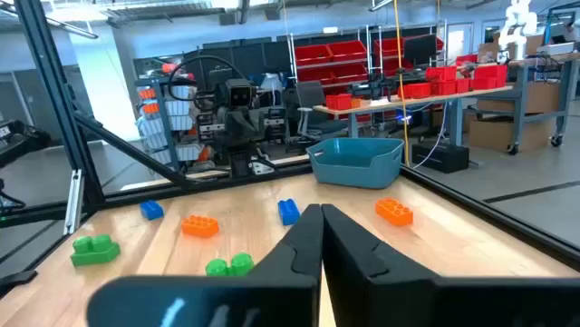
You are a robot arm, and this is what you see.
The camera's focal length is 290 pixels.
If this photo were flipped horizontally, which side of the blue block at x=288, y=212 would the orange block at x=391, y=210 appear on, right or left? Left
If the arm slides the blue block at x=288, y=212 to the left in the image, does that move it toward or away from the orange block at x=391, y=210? Away from
